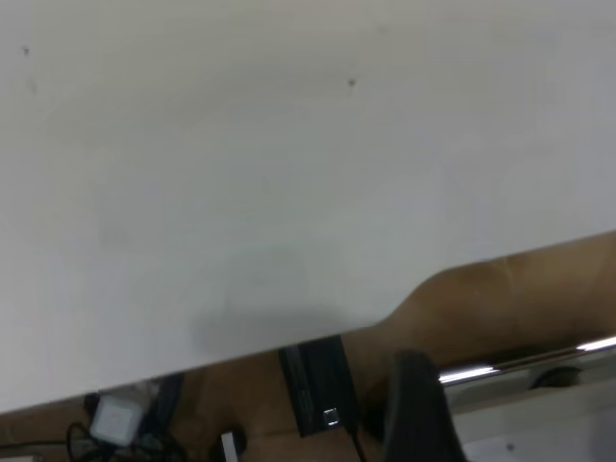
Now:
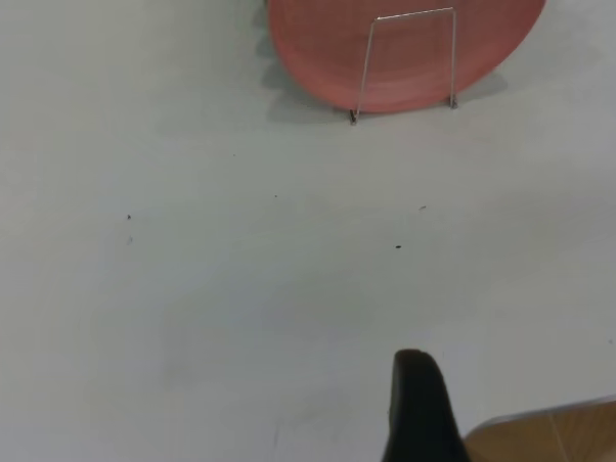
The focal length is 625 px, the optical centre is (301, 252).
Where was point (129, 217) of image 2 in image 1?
[26, 51]
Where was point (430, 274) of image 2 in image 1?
[387, 114]
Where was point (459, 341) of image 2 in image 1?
[416, 191]
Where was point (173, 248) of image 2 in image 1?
[86, 89]
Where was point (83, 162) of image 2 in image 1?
out of view
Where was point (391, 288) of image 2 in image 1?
[344, 133]
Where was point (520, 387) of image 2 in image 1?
[474, 237]
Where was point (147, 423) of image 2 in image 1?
[90, 293]
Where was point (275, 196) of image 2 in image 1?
[204, 16]
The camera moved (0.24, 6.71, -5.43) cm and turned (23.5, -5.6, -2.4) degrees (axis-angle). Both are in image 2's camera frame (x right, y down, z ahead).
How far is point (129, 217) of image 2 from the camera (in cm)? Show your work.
In image 1: (26, 51)
Lens distortion: small
Corrected for the turn = (26, 51) rotated by (-23.5, 5.6, 2.4) degrees = (110, 307)
Parallax in y = 307 - 217 = 90 px
Pixels from centre = 307 - 252 = 55 px
Depth = (focal length · move down - pixels from centre · move ahead) / parallax = (625 · 6.71 - 55 · (-5.43)) / 90 = (4193.75 - (-298.65)) / 90 = 4492.4 / 90 = 49.9 cm
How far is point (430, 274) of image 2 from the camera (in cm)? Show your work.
In image 1: (387, 114)
Lens distortion: small
Corrected for the turn = (387, 114) rotated by (-23.5, 5.6, 2.4) degrees = (451, 379)
Parallax in y = 379 - 274 = 105 px
Pixels from centre = 379 - 252 = 127 px
Depth = (focal length · move down - pixels from centre · move ahead) / parallax = (625 · 6.71 - 127 · (-5.43)) / 105 = (4193.75 - (-689.61)) / 105 = 4883.36 / 105 = 46.5 cm
